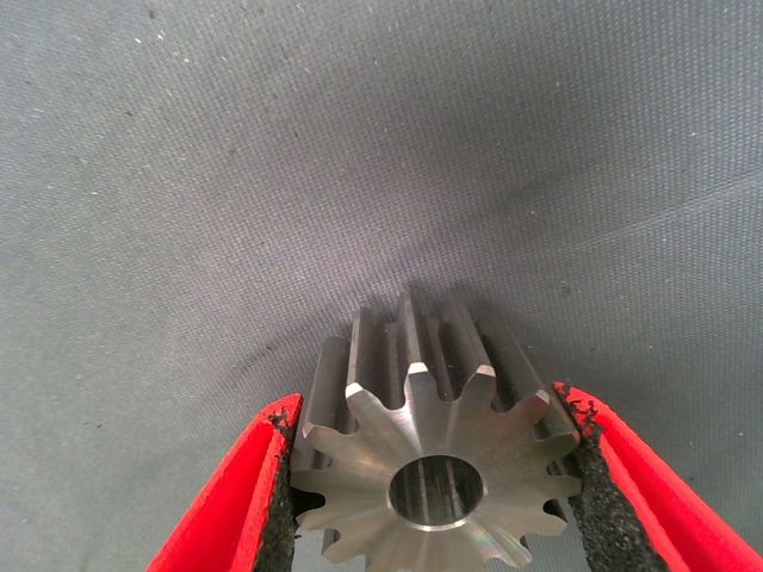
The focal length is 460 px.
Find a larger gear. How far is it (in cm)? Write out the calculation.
Position in the image: (430, 452)
Endpoints: (299, 432), (576, 432)
Apparent size = 576 - 299 = 277 px
Physical size ≈ 4.4 cm
Depth = focal length × physical size / apparent size = 460 × 4.4 / 277 = 7.3 cm
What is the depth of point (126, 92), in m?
0.081
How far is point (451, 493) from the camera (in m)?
0.080
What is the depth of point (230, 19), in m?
0.076
